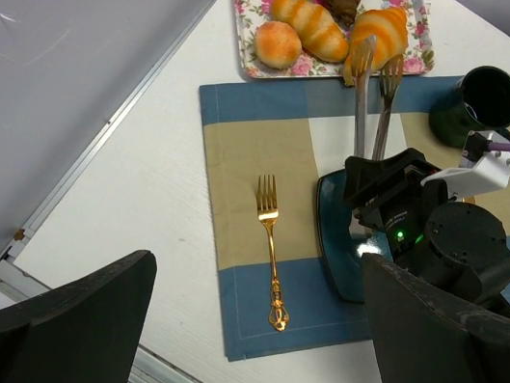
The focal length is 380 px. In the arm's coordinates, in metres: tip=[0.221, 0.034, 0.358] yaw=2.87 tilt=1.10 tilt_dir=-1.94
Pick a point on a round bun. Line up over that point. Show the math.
Round bun: at (278, 41)
Where the gripper would land: (217, 286)
Gap right in the image ≈ 0.070 m
Gap up in the image ≈ 0.326 m
Image right, in the arm's axes = (cos(yaw), sin(yaw)) = (cos(2.87), sin(2.87)) = (-0.963, 0.268)
Image up, in the arm's axes = (-sin(yaw), cos(yaw)) = (-0.268, -0.963)
Move = gap right · image right + gap up · image up = 0.070 · (-0.963, 0.268) + 0.326 · (-0.268, -0.963) = (-0.155, -0.295) m
Goal = tip + move = (0.221, 0.034) + (-0.155, -0.295) = (0.066, -0.261) m
Length of the move = √((-0.155)² + (-0.295)²) = 0.333 m
Lined up to begin with (within 0.02 m)? 0.333 ≥ 0.02, so no
